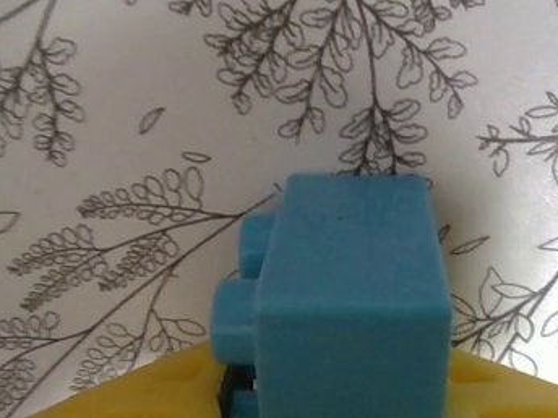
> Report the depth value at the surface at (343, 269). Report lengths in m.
0.068m
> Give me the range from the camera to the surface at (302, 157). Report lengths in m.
0.088m
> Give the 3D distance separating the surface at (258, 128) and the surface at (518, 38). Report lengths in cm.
3.6cm
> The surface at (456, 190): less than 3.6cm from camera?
no
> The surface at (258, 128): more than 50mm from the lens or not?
yes
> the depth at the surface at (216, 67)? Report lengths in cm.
8.3cm
